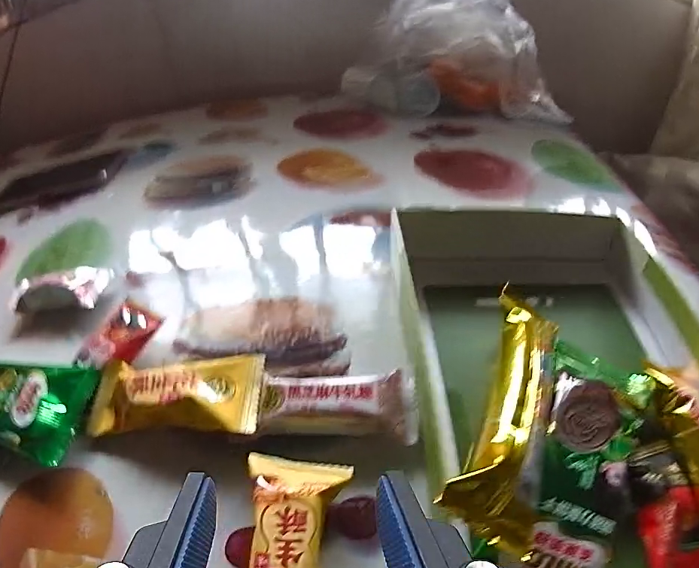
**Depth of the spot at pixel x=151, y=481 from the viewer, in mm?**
165 mm.

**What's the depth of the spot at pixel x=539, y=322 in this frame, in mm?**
197 mm.

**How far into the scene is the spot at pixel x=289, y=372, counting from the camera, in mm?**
210 mm.

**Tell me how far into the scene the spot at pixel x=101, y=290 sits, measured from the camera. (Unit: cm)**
25.1 cm.

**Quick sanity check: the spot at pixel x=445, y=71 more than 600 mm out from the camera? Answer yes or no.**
No.

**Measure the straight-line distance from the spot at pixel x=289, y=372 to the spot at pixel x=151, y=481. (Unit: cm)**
8.0 cm.

